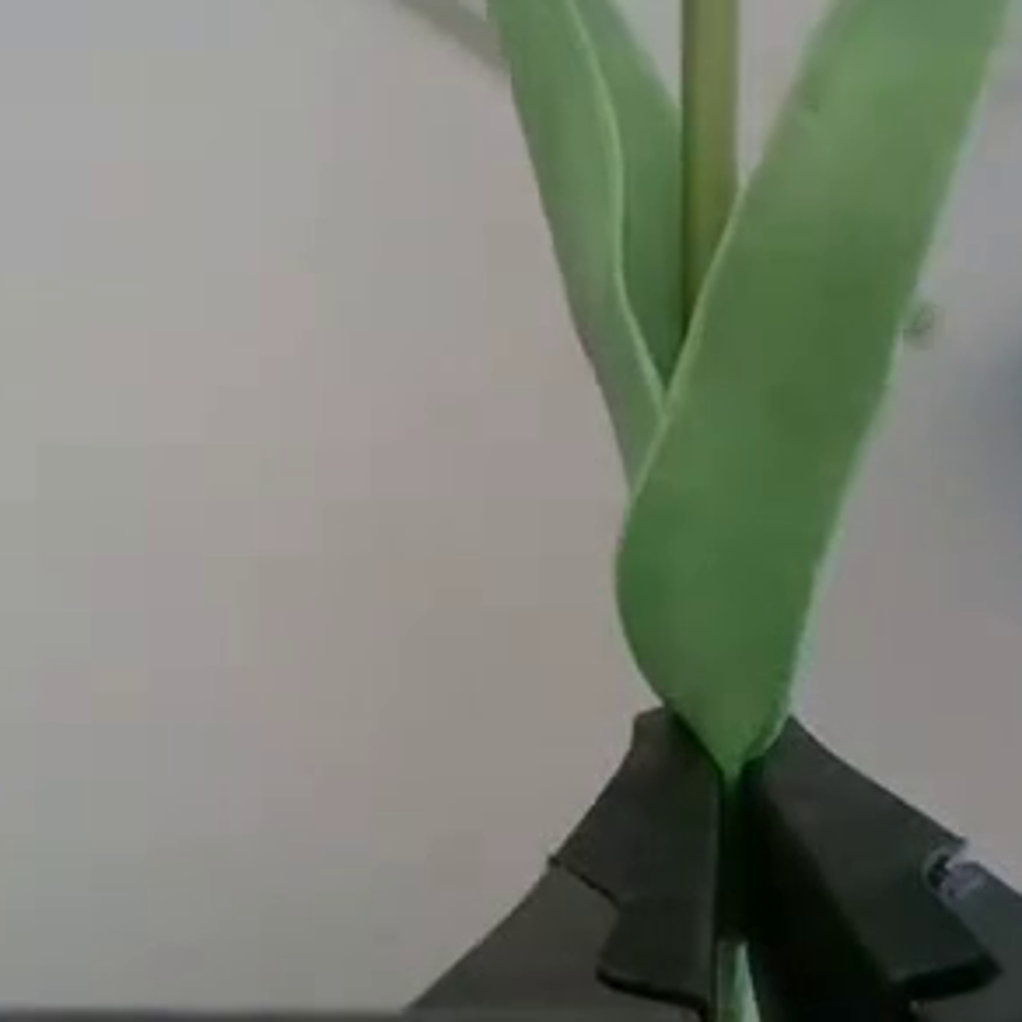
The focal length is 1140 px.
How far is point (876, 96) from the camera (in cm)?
8.8
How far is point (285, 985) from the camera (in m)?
0.224
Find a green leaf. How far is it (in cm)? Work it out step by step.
Position in the image: (810, 288)
Edges: (705, 298), (891, 358)
Span in pixels = sqrt((891 - 705)^2 + (358 - 298)^2) = 195 px
Actual span ≈ 1.6 cm
Depth = focal length * actual span / span in pixels = 1140 * 1.6 / 195 = 9.4 cm
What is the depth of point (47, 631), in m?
0.227
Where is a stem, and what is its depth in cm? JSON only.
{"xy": [715, 162], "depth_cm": 9.9}
